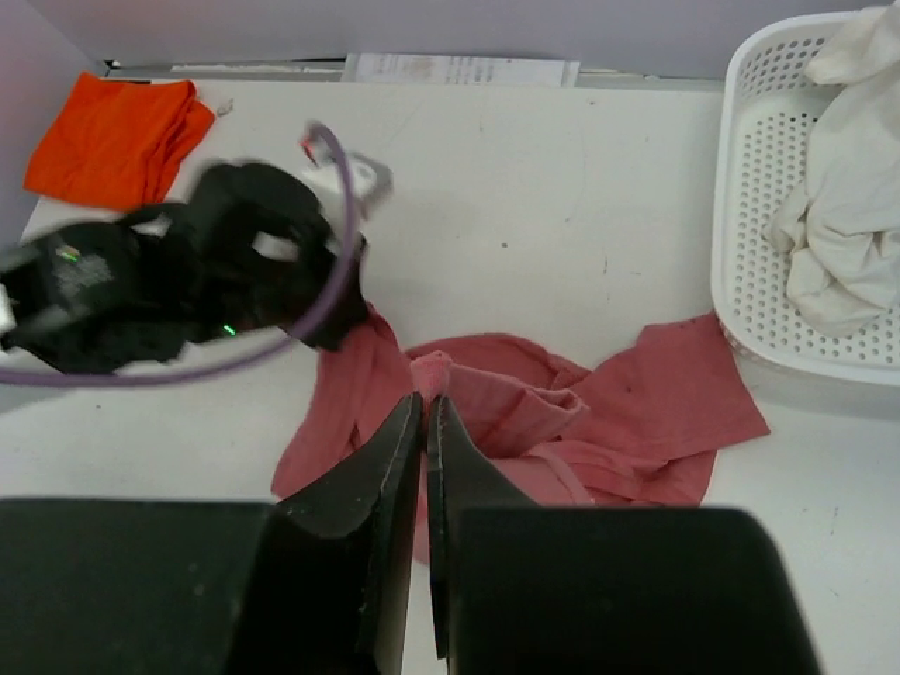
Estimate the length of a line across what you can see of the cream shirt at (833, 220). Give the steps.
Real size ~ 29.0 cm
Opposite edges: (833, 35), (833, 335)
Size in pixels = 335 - 35 = 300 px
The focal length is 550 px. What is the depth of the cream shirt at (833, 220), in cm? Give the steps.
Depth = focal length * real size / size in pixels = 550 * 29.0 / 300 = 53.2 cm
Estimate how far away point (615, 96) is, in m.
0.644
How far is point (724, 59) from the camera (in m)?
0.624
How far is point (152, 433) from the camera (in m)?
0.645
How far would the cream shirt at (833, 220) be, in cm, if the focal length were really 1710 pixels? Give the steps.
Depth = focal length * real size / size in pixels = 1710 * 29.0 / 300 = 165.3 cm
